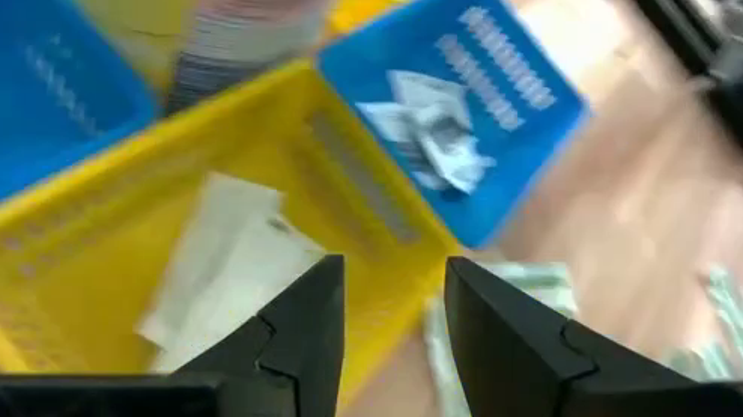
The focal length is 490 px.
Q1. What move in the plane normal to the approach direction makes the tool tip face the blue bin at pixel (x=454, y=36) head-on? No need to be exact. Say it as you would aloud.
A1. Right by six centimetres, up by five centimetres

Q2. how much do we shift the wrist sideways to center the fingers on the yellow bin at pixel (x=45, y=270)
No need to be exact. Say it as you would aloud.
A2. Left by thirteen centimetres

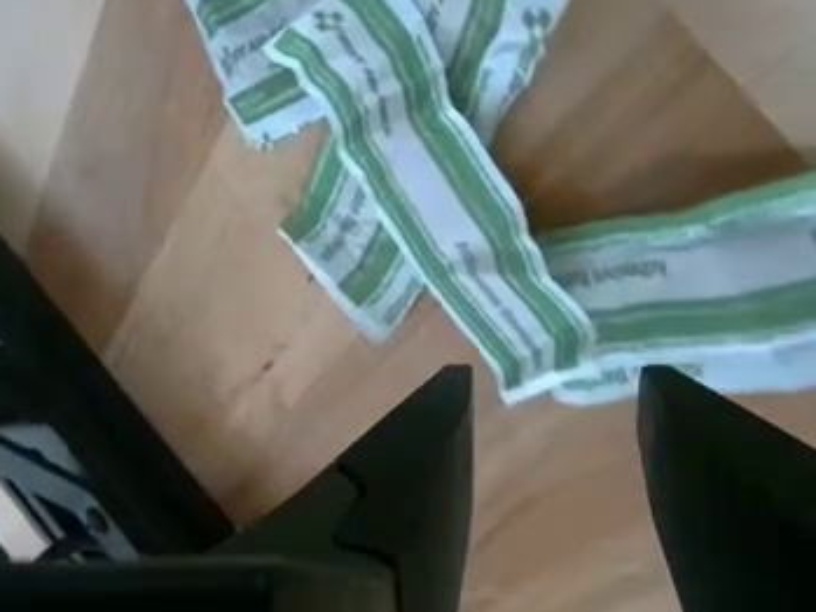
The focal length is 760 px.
Q3. What move in the plane normal to the approach direction makes the tool tip face the green-and-white strip at pixel (x=356, y=52) head-on? No need to be exact. Say it as you would aloud.
A3. Left by four centimetres, up by four centimetres

